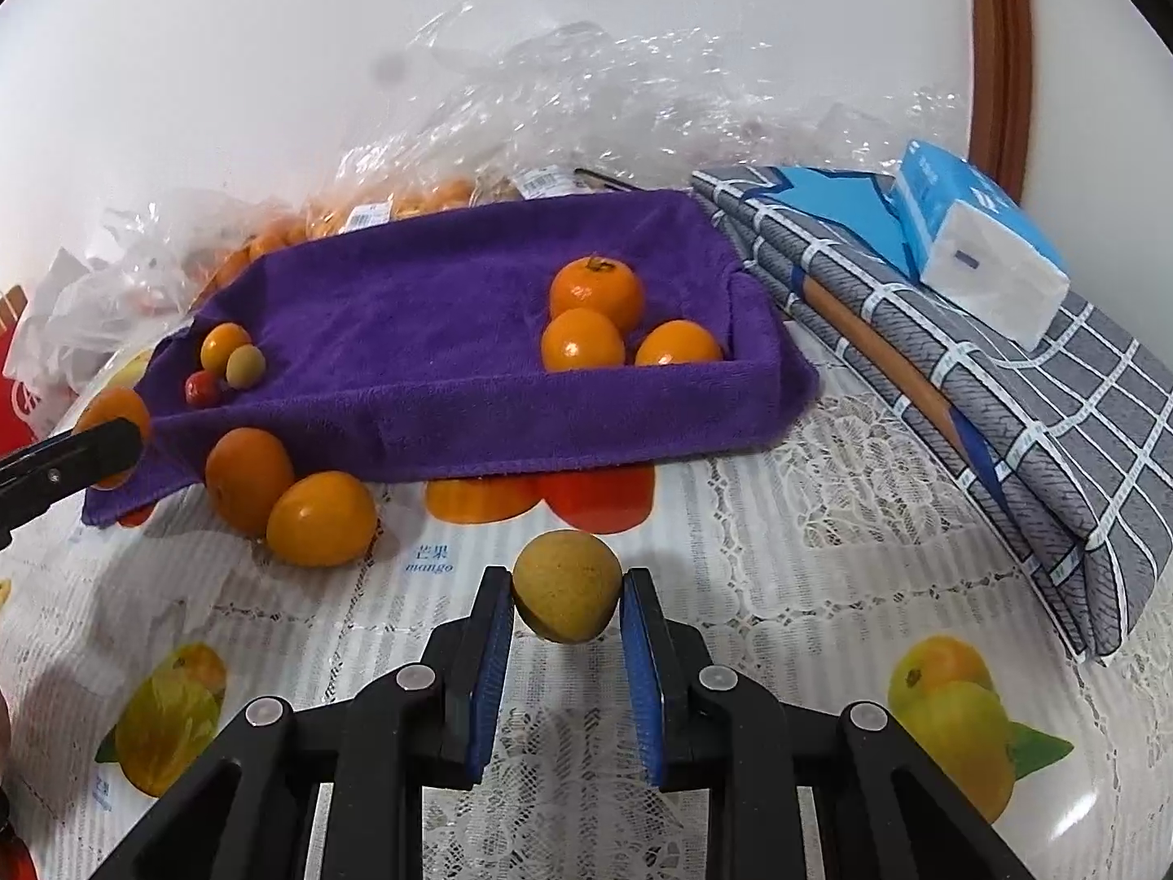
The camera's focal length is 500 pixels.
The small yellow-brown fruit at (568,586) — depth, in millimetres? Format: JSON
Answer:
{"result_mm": 105}
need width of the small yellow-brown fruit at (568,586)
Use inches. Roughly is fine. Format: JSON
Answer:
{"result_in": 1}
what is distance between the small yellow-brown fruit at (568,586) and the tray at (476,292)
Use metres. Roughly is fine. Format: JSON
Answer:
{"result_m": 0.22}
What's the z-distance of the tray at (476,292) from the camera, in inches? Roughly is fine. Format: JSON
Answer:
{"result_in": 11}
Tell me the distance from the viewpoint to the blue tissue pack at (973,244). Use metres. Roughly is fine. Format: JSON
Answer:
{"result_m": 0.17}
